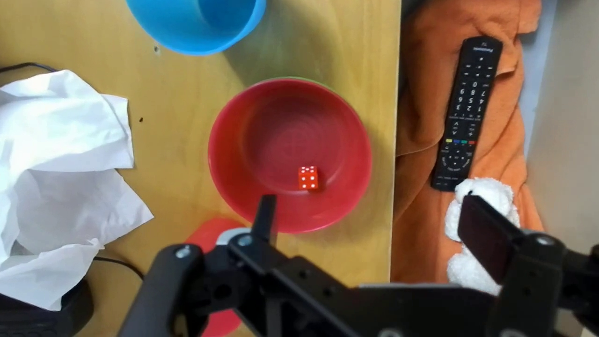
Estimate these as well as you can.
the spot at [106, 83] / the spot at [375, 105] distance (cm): 22.6
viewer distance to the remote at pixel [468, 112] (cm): 46.5
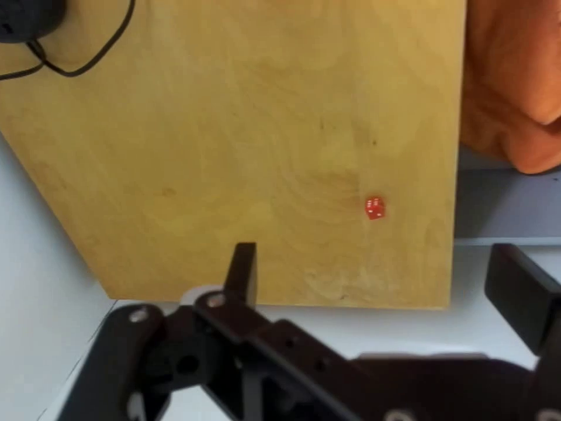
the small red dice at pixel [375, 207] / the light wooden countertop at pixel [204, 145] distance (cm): 18.6
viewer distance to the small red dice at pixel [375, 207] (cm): 43.6
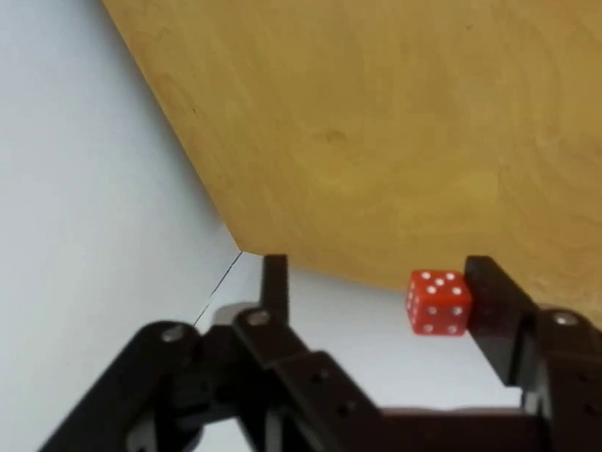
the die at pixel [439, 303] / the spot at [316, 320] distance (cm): 43.5
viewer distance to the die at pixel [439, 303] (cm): 15.7
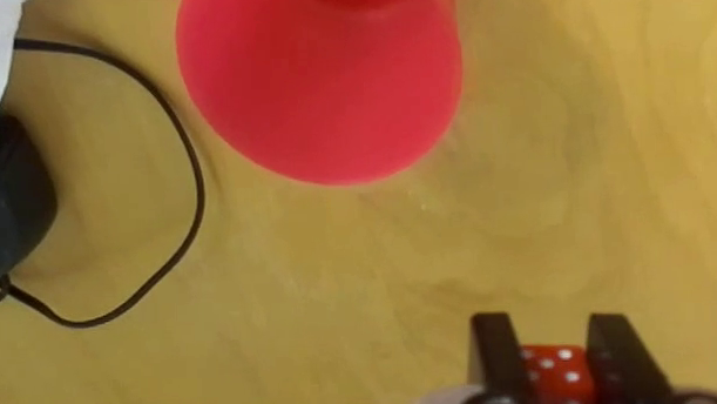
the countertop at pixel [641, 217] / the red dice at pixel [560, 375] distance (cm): 20.9
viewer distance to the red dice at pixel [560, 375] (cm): 15.8
